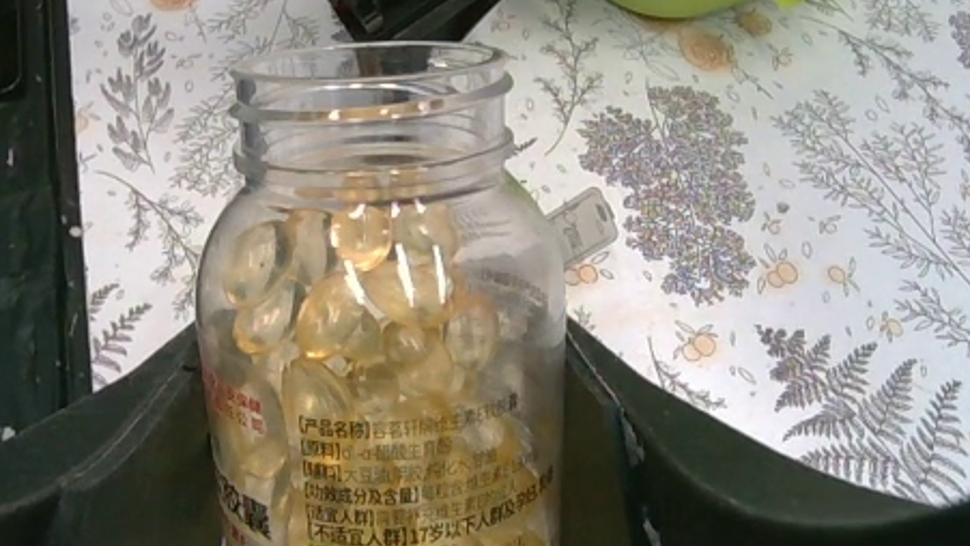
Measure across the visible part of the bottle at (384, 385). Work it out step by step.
Real size ≈ 4.6 cm
Opposite edges: (205, 385), (562, 385)
Size in pixels = 562 - 205 = 357 px
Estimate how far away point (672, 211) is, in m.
0.42
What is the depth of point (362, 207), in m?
0.10
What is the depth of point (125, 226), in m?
0.41
